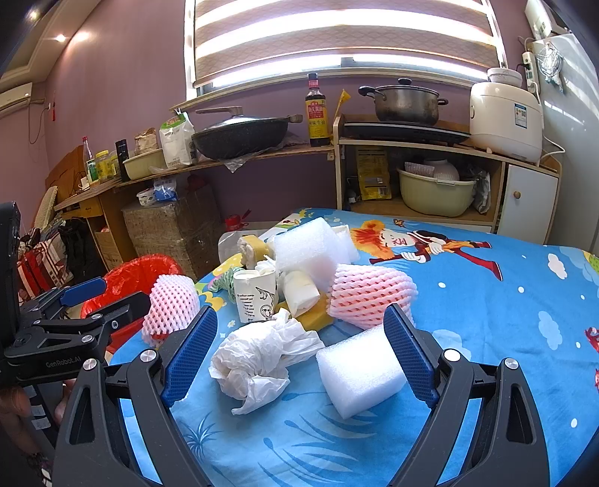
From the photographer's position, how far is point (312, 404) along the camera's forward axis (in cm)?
18.4

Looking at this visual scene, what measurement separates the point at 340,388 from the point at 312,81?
0.763 metres

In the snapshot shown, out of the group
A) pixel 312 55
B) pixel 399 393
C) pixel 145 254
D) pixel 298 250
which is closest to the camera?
pixel 399 393

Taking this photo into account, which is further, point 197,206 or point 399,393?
point 197,206

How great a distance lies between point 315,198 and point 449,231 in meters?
0.586

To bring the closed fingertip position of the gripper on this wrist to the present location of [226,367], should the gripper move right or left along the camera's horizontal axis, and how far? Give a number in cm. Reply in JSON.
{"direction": "left", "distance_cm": 6.6}

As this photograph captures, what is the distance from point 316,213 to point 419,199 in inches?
11.72

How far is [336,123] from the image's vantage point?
53.9cm

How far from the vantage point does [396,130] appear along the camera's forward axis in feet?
1.583

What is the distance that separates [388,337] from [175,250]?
930 millimetres

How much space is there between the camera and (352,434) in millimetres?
150

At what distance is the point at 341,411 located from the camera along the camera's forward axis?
0.506ft

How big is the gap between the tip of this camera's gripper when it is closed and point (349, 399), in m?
0.082

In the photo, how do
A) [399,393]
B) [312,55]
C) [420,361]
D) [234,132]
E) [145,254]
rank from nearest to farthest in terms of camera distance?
[420,361]
[399,393]
[234,132]
[312,55]
[145,254]

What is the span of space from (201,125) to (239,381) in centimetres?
107.5

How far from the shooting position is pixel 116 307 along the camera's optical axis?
0.114 meters

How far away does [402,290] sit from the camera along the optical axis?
0.715 ft

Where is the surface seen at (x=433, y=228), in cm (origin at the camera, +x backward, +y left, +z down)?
(-48.3, -31.2, -4.5)

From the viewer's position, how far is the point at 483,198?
528 mm

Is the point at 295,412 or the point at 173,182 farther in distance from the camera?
the point at 173,182

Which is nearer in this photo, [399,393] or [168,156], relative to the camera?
[399,393]

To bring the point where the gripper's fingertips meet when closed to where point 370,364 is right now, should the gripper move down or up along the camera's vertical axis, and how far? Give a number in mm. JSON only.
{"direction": "down", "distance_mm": 54}

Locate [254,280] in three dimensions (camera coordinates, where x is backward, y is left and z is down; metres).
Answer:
(-0.243, 0.051, 0.036)

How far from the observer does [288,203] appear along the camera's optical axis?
0.980m

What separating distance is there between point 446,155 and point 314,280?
0.667 m

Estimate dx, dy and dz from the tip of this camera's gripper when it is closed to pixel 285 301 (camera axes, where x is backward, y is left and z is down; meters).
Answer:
(-0.146, 0.020, 0.028)

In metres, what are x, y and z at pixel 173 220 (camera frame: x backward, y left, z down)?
(-0.783, 0.490, -0.103)
